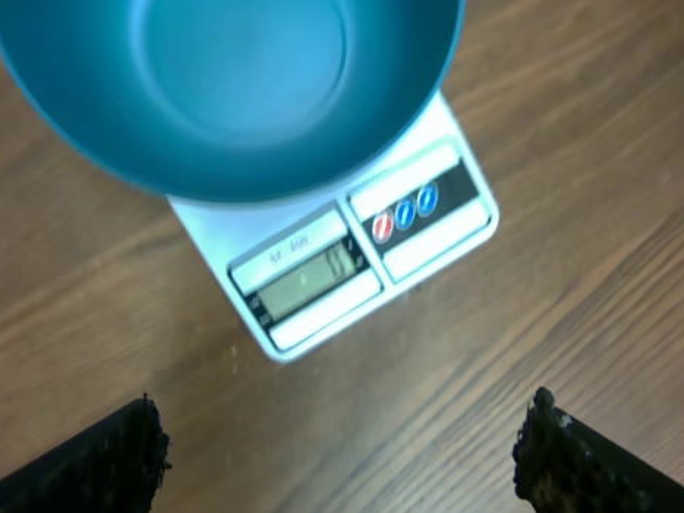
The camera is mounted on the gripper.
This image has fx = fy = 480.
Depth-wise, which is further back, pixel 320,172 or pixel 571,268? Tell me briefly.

Depth comparison of pixel 320,172 and pixel 571,268: the farther is pixel 571,268.

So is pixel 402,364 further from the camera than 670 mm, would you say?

No.

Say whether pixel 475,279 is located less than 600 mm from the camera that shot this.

Yes.

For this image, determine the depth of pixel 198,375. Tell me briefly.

Relative to the camera, pixel 198,375 sits at a depth of 270 mm.

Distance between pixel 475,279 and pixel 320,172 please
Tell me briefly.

Between pixel 475,279 and pixel 320,172, the distance is 137 mm.

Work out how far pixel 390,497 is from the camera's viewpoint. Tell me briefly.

From where the picture was taken, pixel 390,497 is about 284 mm away.

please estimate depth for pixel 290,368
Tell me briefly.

Pixel 290,368 has a depth from the camera of 276 mm.

